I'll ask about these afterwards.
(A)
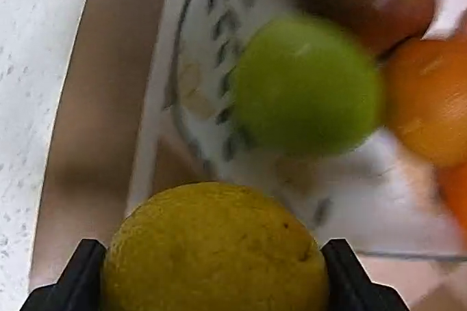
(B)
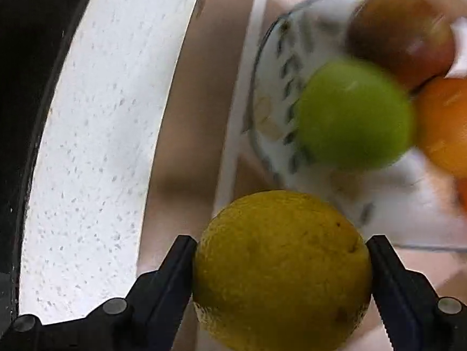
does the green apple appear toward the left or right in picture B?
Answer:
right
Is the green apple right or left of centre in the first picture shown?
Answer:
right
